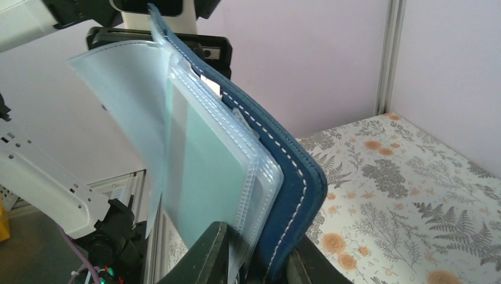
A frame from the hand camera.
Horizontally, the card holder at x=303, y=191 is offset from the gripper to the right.
